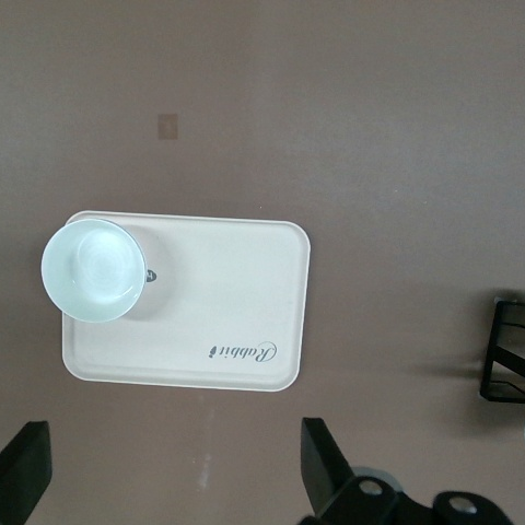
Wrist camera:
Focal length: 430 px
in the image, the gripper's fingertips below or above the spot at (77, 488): above
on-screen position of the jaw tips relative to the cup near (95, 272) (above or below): below
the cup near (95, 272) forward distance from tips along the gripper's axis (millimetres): 363
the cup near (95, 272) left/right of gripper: left
